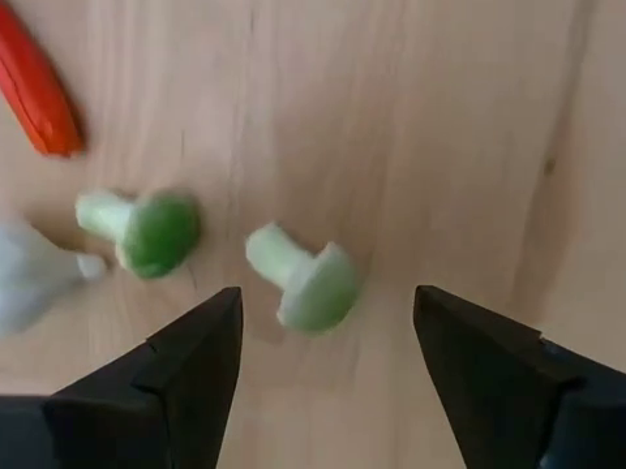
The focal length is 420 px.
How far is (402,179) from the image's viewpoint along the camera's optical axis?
0.436 ft

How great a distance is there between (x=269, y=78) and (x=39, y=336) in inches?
4.64

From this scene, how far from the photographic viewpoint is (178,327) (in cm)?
7.8

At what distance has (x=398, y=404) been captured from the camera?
0.149 meters

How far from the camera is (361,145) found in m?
0.131

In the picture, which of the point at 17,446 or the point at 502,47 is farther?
the point at 502,47

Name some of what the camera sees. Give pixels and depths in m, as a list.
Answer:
- red pepper (25, 78): 0.114 m
- white garlic (11, 272): 0.110 m

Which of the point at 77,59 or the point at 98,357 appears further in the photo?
the point at 98,357

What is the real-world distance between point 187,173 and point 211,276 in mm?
34

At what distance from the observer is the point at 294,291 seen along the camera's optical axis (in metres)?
0.119

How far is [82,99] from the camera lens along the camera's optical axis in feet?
0.412

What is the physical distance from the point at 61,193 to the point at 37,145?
0.059ft

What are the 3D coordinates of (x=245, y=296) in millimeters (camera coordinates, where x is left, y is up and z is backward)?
(23, -21, -140)

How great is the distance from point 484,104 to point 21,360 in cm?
17.7

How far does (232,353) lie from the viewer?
3.77 inches

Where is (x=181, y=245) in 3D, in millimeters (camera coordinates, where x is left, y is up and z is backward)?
(39, -3, -122)

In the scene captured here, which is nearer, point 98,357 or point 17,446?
point 17,446

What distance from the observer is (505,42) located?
12.5 centimetres
